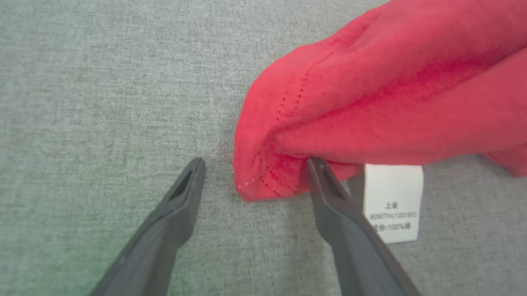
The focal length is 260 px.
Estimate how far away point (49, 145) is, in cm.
9.4
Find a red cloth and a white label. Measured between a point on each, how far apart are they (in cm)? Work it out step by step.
Red cloth: at (425, 87), depth ≈ 11.1 cm
White label: at (394, 181), depth ≈ 10.8 cm
Gap across the image ≈ 4.4 cm
Depth gap = 11.1 − 10.8 = 0.3 cm
Straight-line distance = √(gap across the image² + depth gap²) = √(4.4² + 0.3²) = 4.4 cm
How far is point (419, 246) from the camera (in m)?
0.112
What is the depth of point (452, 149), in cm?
10.8
